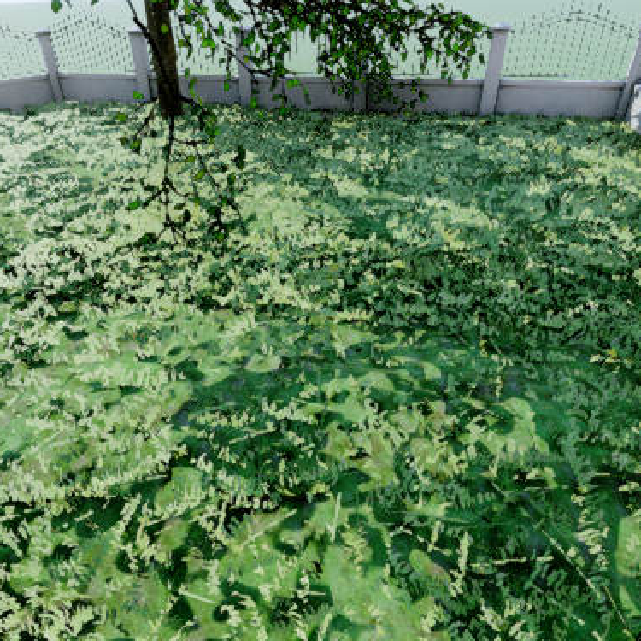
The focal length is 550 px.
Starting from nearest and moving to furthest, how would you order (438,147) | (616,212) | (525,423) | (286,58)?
(525,423)
(616,212)
(438,147)
(286,58)

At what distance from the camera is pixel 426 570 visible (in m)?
4.67

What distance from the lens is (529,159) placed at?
1374 cm

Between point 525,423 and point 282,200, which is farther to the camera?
point 282,200

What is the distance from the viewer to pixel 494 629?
424cm

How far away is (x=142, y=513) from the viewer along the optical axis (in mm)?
5057

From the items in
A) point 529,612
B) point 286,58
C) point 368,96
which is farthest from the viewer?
point 286,58

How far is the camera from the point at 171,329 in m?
7.79

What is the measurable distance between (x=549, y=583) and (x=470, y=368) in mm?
2958

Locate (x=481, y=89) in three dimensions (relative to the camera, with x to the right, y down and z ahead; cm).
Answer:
(460, -660, 1716)

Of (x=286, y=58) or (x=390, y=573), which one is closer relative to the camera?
(x=390, y=573)

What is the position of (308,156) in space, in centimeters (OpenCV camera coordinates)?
(-35, -407, 1440)

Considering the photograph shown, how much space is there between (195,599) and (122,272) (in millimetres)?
6089

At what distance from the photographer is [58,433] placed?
6.05m

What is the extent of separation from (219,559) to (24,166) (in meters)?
13.2

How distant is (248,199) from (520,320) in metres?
6.50

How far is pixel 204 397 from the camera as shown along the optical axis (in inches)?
260

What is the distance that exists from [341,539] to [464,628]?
1258 millimetres

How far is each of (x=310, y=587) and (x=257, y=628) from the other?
1.86ft

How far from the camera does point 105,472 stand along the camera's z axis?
216 inches

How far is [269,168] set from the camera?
13550 mm

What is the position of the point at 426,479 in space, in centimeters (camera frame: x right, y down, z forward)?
(106, 162, 544)

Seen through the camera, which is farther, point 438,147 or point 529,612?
point 438,147
